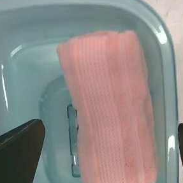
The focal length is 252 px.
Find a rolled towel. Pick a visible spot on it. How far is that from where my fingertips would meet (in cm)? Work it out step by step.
Where the fingertips would meet: at (110, 127), depth: about 14.9 cm
Rolled towel: at (110, 111), depth: about 26.2 cm
Forward = object depth - fingertip depth = 26.2 - 14.9 = 11.3 cm
Right of the fingertips: about -0.3 cm
Down from the fingertips: about -0.3 cm
Straight-line distance = sqrt(forward^2 + right^2 + down^2) = sqrt(11.3^2 + (-0.3)^2 + (-0.3)^2) = 11.3 cm
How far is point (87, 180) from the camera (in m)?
0.281
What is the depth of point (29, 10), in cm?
28.1
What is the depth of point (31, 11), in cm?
28.6
